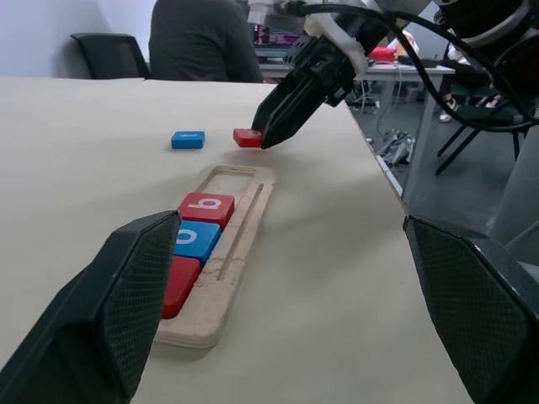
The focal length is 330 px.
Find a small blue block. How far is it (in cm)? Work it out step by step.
Location: (182, 139)
Opposite edges: (171, 140), (204, 140)
Span in the image = 204 − 171 = 33 px
Actual span ≈ 3.0 cm
Depth = focal length × actual span / span in the image = 330 × 3.0 / 33 = 30.0 cm
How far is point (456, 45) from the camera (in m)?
0.231
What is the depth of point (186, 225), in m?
0.164
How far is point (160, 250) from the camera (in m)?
0.081
